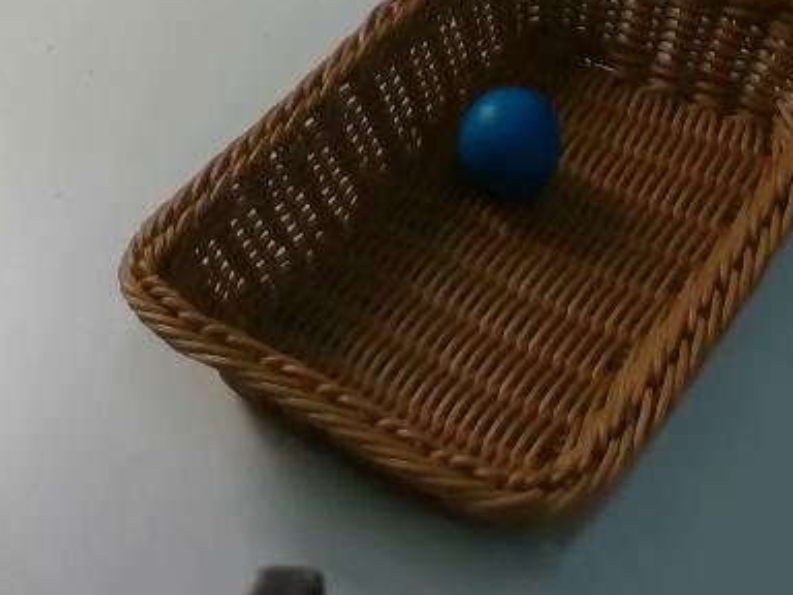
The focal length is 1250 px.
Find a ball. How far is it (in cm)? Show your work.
Position in the image: (509, 139)
Opposite edges: (509, 87), (509, 201)
Size in the image = 201 - 87 = 114 px
Actual size ≈ 4.6 cm
Depth = focal length * actual size / size in the image = 1250 * 4.6 / 114 = 50.4 cm
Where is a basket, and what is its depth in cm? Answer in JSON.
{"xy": [333, 410], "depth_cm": 41.2}
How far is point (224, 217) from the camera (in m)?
0.482
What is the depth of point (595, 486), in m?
0.385
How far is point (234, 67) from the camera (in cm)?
62.5
